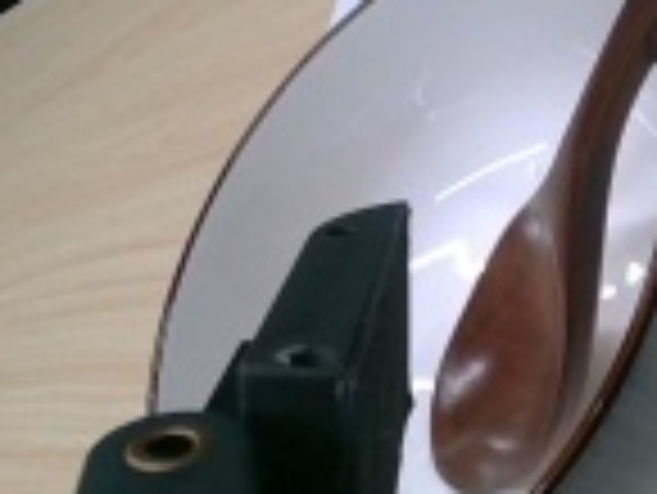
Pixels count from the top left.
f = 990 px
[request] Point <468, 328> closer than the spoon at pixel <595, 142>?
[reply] No
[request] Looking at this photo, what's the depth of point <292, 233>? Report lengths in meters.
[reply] 0.201 m
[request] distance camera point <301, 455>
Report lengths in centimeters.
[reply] 7.5 cm
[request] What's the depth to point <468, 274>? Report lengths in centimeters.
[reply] 19.2 cm
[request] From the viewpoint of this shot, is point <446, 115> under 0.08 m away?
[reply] No
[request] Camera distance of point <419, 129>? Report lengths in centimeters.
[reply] 19.5 cm
